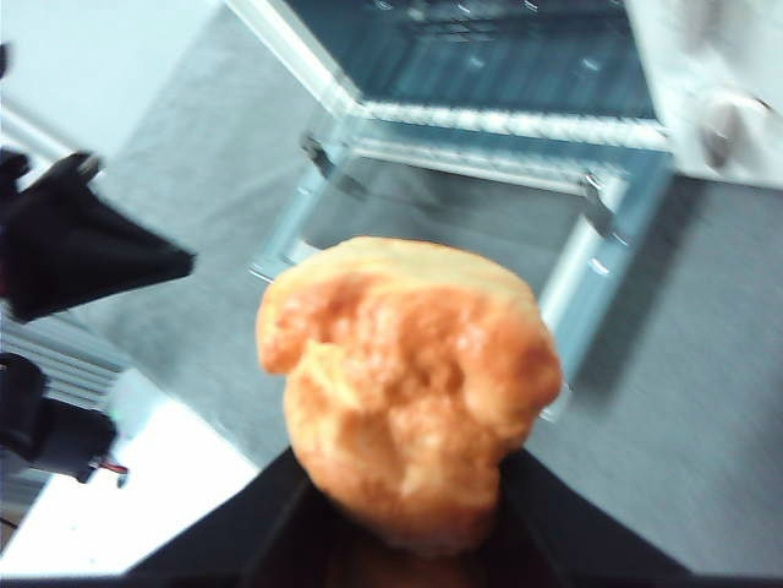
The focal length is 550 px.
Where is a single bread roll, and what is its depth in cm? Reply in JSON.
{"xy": [409, 387], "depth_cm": 7.9}
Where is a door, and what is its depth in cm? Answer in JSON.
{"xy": [600, 263], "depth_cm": 31.6}
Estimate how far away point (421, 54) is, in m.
0.500
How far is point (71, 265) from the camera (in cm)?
27.0
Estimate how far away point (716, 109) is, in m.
0.249
